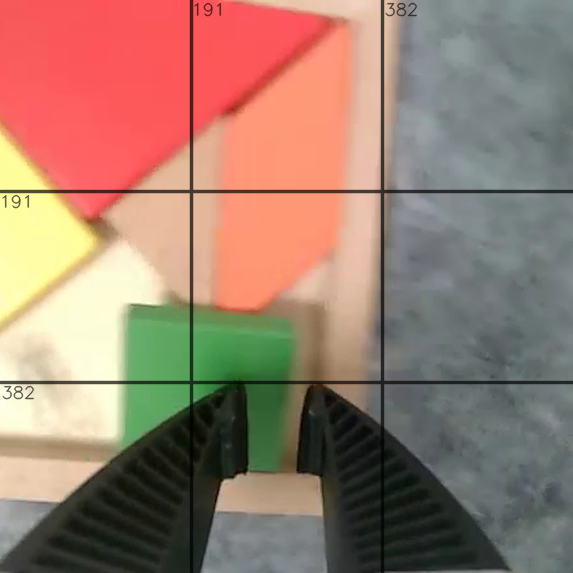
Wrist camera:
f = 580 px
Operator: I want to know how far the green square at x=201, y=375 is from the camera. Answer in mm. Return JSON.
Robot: {"value_mm": 132}
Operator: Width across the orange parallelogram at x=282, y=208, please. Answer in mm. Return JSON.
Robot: {"value_mm": 29}
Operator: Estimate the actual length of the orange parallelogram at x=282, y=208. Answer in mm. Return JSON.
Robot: {"value_mm": 54}
